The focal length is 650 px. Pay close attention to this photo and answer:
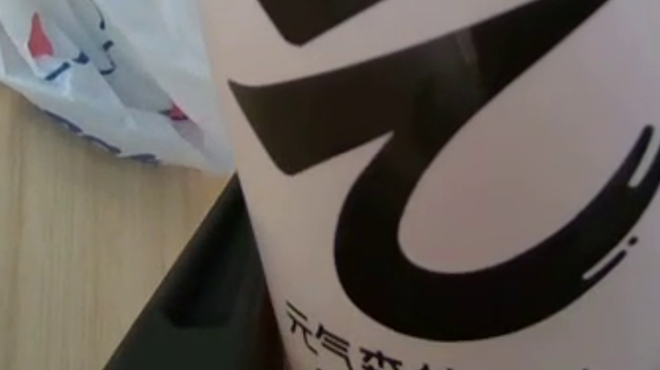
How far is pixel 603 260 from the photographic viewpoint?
61 mm

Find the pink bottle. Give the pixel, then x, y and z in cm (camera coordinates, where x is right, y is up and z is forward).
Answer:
(525, 144), at (1.8, 0.4, 5.6)

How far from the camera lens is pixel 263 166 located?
2.72 inches

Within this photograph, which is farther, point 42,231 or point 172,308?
point 42,231

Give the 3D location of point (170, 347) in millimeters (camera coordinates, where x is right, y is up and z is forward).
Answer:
(-18, -19, 78)

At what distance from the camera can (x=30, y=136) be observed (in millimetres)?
195

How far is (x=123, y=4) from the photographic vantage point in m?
0.178

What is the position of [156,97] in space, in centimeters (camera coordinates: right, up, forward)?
(-5.4, 2.8, 21.2)

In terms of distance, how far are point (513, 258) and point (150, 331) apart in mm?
45

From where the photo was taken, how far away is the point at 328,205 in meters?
0.066

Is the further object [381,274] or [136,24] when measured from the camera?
[136,24]

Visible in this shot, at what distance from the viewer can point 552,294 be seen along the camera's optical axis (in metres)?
0.063

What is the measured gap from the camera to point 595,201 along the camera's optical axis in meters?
0.058

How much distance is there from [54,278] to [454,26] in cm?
17.0

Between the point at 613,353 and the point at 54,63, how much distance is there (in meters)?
0.159

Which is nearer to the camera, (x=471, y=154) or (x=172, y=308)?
(x=471, y=154)

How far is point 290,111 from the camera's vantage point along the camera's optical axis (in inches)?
2.45
